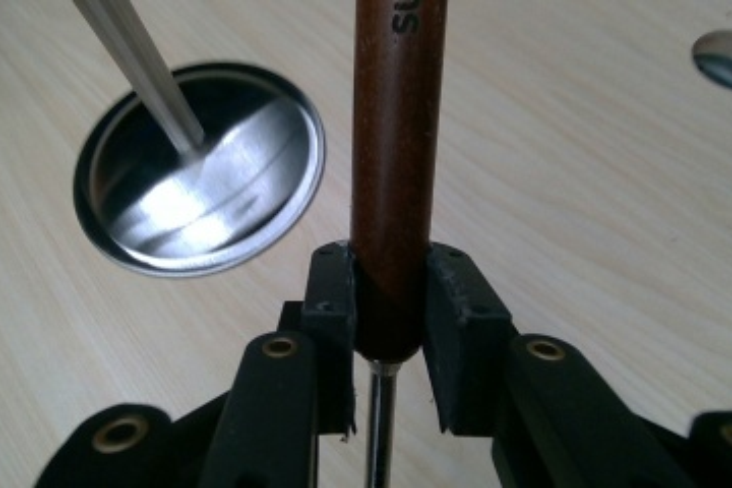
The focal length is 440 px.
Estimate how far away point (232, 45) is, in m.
0.294
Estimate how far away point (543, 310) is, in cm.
21.0
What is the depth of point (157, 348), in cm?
21.6
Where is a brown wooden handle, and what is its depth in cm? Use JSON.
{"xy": [399, 25], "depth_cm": 7.6}
